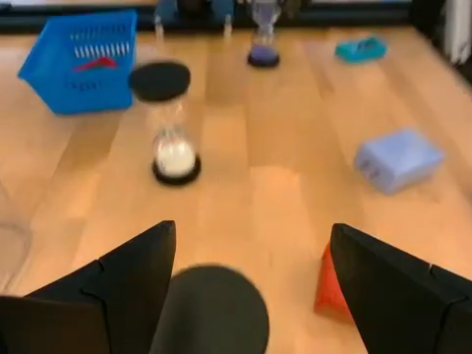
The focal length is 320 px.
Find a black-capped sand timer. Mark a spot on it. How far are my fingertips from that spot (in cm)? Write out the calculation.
Where the fingertips would meet: at (251, 236), depth ≈ 11.0 cm
Black-capped sand timer: at (158, 79), depth ≈ 23.0 cm
Forward = object depth - fingertip depth = 23.0 - 11.0 = 12.0 cm
Right of the fingertips ≈ -5.6 cm
Down from the fingertips ≈ -9.2 cm
Straight-line distance = √(forward² + right² + down²) = √(12.0² + (-5.6)² + (-9.2)²) = 16.1 cm
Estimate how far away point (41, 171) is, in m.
0.31
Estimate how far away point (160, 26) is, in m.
0.48
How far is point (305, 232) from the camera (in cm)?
25.5
